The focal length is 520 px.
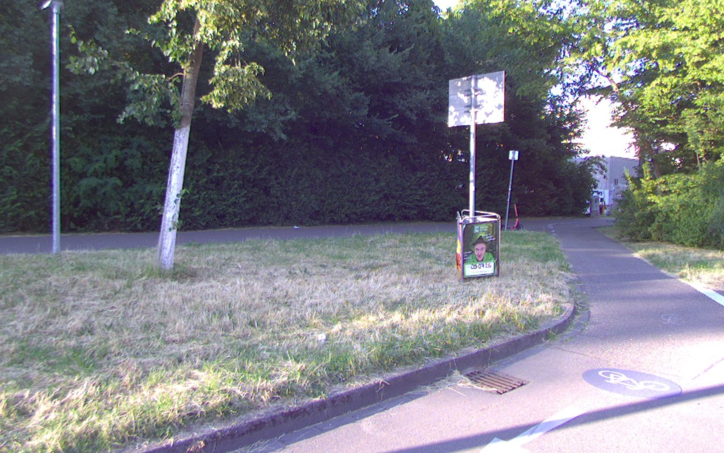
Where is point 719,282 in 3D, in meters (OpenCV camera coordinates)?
(6.17, 0.93, 9.34)

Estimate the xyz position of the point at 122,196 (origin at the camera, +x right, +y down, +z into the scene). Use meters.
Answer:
(-6.82, -0.83, 14.69)

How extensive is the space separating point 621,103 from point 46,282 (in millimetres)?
19952

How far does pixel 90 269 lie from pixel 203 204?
9.24 m

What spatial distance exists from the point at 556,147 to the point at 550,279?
24.6m

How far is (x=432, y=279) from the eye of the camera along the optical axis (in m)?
8.39

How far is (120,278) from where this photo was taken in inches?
276

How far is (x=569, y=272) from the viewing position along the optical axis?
9.82 meters

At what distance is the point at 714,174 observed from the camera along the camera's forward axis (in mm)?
15234

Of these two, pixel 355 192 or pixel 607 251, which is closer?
pixel 607 251

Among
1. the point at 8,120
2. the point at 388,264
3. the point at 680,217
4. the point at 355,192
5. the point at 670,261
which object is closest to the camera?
the point at 388,264

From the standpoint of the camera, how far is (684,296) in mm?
8238

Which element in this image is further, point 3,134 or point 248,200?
point 248,200

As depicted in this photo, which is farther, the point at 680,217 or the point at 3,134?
the point at 680,217

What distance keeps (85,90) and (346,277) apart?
12026 millimetres

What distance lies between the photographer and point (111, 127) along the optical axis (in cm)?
1471

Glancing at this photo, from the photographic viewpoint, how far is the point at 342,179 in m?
20.2

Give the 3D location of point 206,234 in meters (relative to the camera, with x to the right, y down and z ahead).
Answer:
(-4.43, 0.20, 14.80)

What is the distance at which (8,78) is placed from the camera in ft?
38.1

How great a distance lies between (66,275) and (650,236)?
16541mm

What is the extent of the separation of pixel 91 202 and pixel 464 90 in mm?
10911

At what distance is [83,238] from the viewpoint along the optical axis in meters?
12.6

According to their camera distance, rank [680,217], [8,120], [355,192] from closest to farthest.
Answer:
1. [8,120]
2. [680,217]
3. [355,192]
